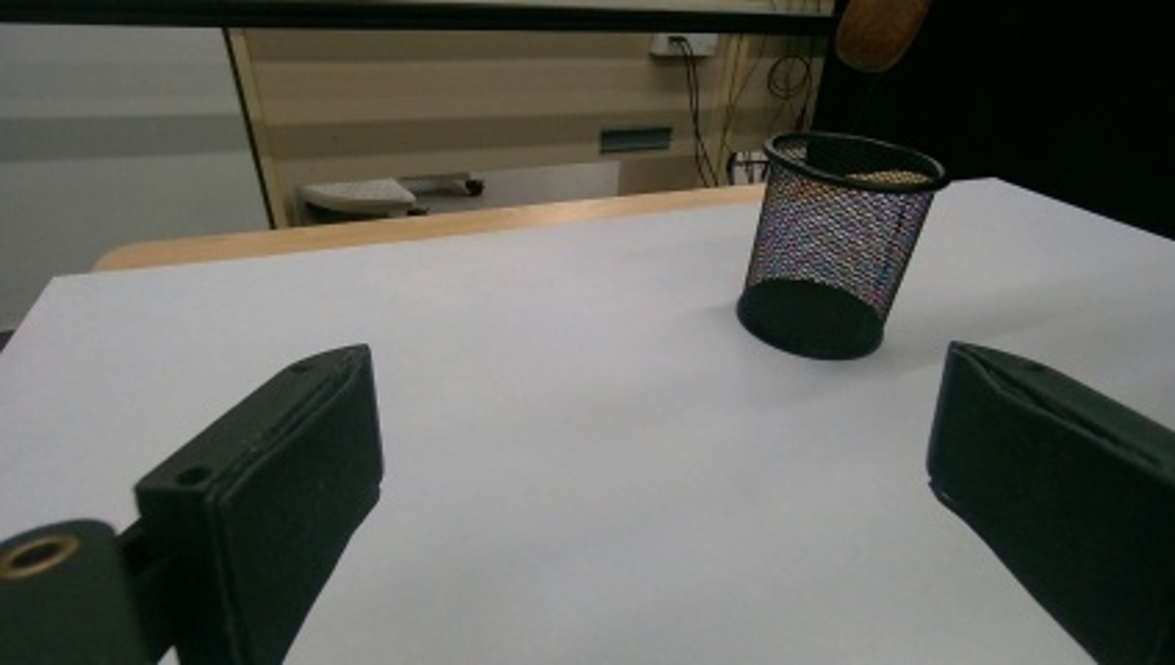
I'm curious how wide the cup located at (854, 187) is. 74 mm
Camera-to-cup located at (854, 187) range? 270 mm
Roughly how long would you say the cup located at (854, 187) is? 126 mm
